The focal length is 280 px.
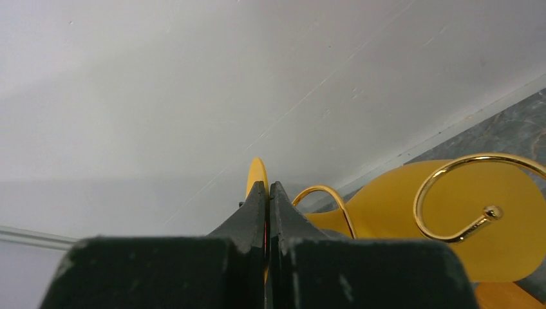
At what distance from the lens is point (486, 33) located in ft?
1.147

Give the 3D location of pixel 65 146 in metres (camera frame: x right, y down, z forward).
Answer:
(-0.363, -0.016, 0.485)

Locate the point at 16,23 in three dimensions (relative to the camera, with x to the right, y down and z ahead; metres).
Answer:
(-0.293, -0.151, 0.318)

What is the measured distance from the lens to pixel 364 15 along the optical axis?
327mm

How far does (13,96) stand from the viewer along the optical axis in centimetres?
39.9

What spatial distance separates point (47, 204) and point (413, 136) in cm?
80.0

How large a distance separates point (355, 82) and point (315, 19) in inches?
4.53

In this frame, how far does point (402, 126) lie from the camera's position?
479mm

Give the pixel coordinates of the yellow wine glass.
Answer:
[386, 212]

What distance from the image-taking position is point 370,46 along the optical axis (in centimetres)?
35.8

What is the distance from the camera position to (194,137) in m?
0.482

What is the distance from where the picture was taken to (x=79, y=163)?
526 millimetres

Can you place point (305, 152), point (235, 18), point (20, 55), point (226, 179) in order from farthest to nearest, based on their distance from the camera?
point (226, 179) → point (305, 152) → point (20, 55) → point (235, 18)

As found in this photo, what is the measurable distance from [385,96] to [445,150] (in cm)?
14.6

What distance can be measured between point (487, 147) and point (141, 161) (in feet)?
1.910

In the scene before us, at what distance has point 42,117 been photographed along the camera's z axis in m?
0.432

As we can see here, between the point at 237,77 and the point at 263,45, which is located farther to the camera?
the point at 237,77

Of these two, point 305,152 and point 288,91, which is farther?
point 305,152
